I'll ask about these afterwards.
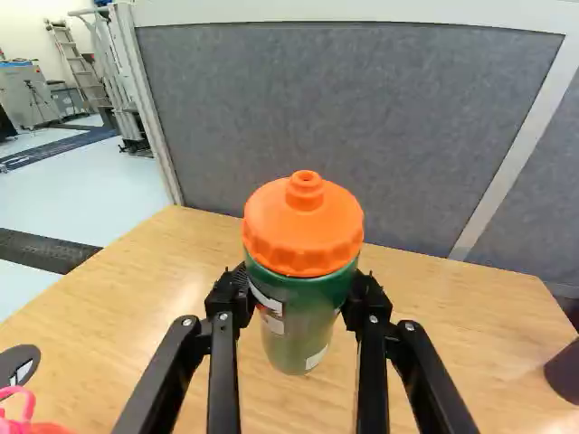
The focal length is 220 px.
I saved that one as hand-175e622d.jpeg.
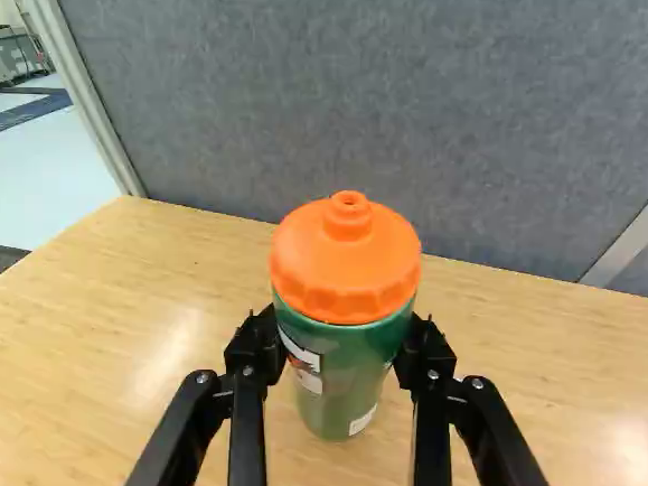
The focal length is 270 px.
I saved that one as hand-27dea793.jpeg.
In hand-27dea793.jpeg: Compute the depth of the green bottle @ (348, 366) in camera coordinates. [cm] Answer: 13.3 cm.
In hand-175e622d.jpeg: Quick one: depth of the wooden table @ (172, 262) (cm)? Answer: 51.8 cm.
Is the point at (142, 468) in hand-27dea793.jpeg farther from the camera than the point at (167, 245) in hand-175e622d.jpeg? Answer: No.
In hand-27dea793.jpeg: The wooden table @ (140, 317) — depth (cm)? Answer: 35.2 cm.
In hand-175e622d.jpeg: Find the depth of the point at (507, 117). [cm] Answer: 39.5 cm.
